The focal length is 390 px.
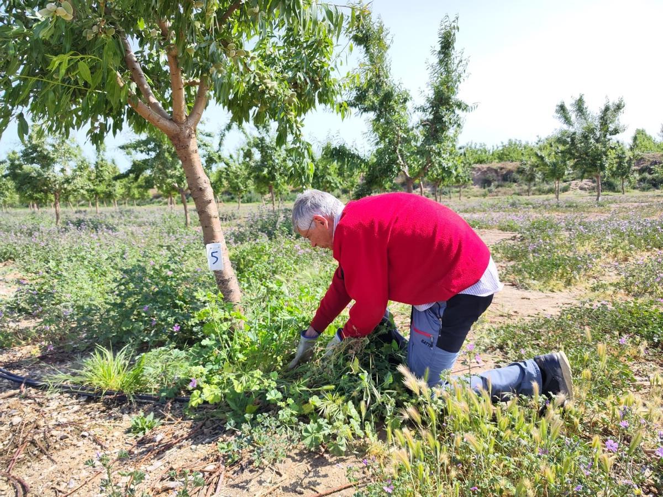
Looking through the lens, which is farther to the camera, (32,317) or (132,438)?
(32,317)

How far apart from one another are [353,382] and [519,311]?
9.13 ft

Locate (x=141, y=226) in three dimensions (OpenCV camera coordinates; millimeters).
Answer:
(-8314, -977, 17016)

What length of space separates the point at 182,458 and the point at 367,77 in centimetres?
452

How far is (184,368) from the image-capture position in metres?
2.84

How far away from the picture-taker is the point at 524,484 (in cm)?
151

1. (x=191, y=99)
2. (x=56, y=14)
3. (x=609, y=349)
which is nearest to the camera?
(x=56, y=14)

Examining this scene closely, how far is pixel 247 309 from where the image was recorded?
364 cm

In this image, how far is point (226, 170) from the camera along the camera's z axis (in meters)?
21.3

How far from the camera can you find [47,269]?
17.4 ft

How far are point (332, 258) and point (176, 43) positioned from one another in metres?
4.76

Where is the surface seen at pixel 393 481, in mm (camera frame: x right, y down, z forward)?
(268, 1006, 1680)

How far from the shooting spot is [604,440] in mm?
2154

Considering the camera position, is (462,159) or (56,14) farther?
(462,159)

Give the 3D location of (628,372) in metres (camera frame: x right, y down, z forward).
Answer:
(1.95, 0.82, 2.56)

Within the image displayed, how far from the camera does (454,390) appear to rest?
84.1 inches

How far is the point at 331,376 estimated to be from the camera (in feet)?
8.54

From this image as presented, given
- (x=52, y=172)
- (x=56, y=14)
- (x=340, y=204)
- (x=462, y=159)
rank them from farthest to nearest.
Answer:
(x=52, y=172)
(x=462, y=159)
(x=340, y=204)
(x=56, y=14)

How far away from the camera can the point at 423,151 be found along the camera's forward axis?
11523 mm

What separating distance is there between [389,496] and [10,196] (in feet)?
163

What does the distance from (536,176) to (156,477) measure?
40315 millimetres

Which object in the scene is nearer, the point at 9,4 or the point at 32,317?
the point at 9,4

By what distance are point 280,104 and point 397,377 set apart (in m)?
2.37
